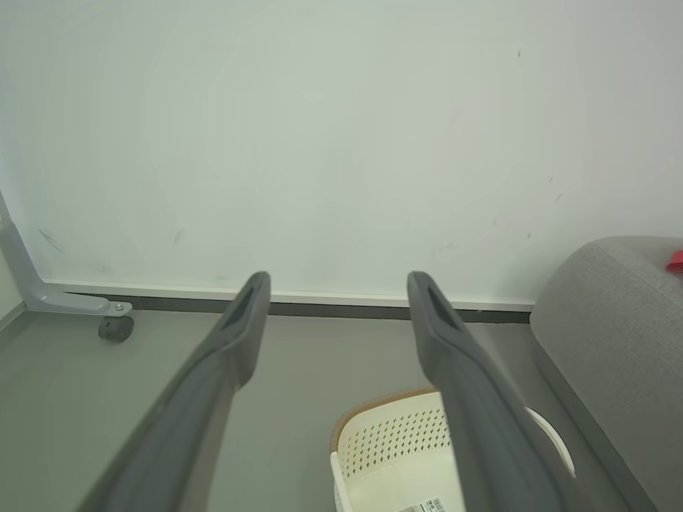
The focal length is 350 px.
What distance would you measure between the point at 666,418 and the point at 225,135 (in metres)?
0.796

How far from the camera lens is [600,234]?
0.771m

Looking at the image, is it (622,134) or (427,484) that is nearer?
(427,484)

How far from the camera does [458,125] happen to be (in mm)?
641

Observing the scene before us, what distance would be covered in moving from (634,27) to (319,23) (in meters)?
0.541

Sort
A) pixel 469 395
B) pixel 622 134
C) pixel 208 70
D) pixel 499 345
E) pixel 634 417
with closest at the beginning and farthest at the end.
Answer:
pixel 469 395 < pixel 634 417 < pixel 208 70 < pixel 622 134 < pixel 499 345

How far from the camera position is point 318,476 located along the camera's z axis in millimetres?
519

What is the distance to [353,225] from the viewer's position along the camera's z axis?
2.363 feet

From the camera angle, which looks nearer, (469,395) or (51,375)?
(469,395)

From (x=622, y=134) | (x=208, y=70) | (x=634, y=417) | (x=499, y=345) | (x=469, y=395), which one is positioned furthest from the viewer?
(x=499, y=345)

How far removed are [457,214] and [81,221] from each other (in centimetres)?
76.6

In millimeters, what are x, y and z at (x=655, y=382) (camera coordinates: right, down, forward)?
(437, 176, 454)

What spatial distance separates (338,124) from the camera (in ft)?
2.050

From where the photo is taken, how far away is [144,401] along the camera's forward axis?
0.584m

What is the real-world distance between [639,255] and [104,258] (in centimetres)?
100.8

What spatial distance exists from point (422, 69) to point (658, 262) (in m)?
0.498

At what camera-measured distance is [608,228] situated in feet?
2.521

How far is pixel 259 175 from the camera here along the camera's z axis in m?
0.656

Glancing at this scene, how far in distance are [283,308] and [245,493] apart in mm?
395

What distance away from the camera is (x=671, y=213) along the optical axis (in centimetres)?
76.2

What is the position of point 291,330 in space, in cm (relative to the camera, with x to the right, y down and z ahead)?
(-11.5, 17.2, 78.3)

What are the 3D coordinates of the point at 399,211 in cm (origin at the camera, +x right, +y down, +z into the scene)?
(12.0, -9.2, 71.4)

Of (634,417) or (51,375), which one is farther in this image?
(51,375)
